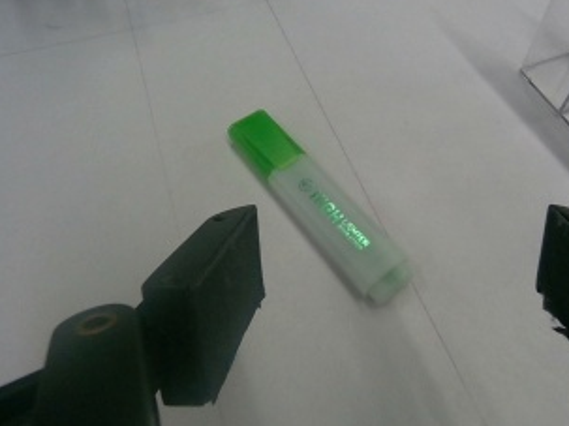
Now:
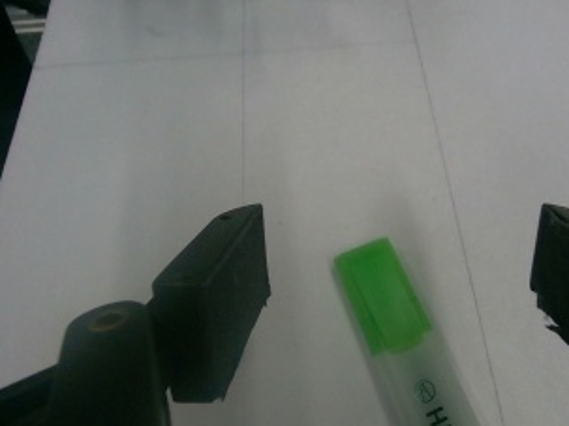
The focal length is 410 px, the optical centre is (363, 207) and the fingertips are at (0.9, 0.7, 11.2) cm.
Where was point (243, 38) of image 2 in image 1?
[129, 19]
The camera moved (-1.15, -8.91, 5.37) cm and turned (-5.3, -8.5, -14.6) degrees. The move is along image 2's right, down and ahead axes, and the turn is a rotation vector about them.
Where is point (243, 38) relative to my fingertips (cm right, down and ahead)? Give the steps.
Same point in image 1: (129, 19)
Lens distortion: small
Corrected for the turn = (129, 19) rotated by (5.3, 8.5, 14.6) degrees = (251, -61)
Disparity in y = -61 - 38 = -99 px
Pixels from centre = -61 - 207 = -268 px
Depth = (focal length * move down - pixels from centre * move ahead) / disparity = (410 * (-8.91) - (-268) * 5.37) / (-99) = (-3653.1 - (-1439.16)) / (-99) = -2213.94 / (-99) = 22.4 cm
Right of the camera = (x - centre x) * depth / focal length = (243 - 363) * 22.4 / 410 = -6.6 cm
Down from the camera = (y - centre y) * depth / focal length = (38 - 207) * 22.4 / 410 = -9.2 cm
Offset = (right, down, depth) - fingertips = (-6.6, -9.2, 22.4) - (0.9, 0.7, 11.2) = (-7.5, -9.9, 11.2) cm
Would the fingertips close on that exact spot? no
